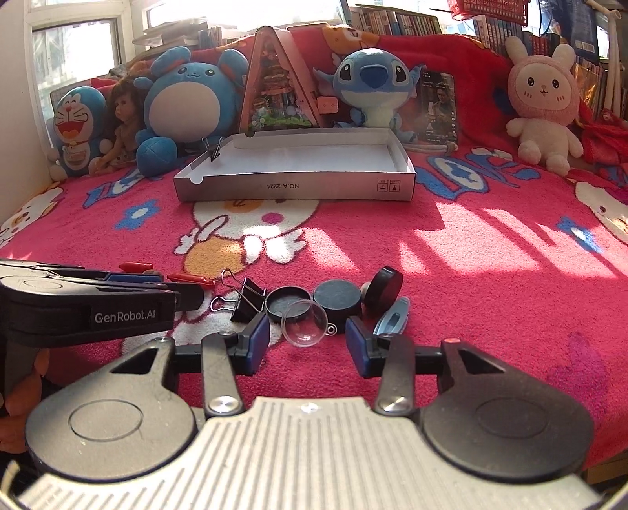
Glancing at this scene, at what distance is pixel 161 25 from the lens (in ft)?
1.66

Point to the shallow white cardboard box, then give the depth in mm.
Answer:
[298, 188], 332 mm

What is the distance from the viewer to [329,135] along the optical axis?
50.3cm

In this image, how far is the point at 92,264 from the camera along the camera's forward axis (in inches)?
10.46

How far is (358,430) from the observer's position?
0.05 m

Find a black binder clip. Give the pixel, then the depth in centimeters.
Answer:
(245, 300), 19.9 centimeters

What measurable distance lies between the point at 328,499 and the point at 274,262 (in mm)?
226

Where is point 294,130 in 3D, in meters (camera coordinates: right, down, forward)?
(-0.030, -0.219, 0.508)

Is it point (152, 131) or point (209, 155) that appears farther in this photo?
point (152, 131)

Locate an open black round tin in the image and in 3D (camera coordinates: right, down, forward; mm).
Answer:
(284,304), at (-19, 39, 209)

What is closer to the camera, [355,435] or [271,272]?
[355,435]

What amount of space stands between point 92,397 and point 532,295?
27.6 centimetres

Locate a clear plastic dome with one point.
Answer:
(304, 323)

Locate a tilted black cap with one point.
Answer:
(385, 292)

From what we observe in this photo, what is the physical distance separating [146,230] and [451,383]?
0.35 meters

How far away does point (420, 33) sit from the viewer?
0.50 meters

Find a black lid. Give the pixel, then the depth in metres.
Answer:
(337, 295), 0.196 metres

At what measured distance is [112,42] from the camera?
2.095 feet

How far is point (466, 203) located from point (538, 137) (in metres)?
0.32

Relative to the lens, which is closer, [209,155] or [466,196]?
[466,196]

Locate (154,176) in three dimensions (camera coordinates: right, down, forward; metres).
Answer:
(-0.280, -0.132, 0.461)

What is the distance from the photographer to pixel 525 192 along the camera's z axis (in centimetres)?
33.7

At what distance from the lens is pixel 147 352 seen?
7.8 cm
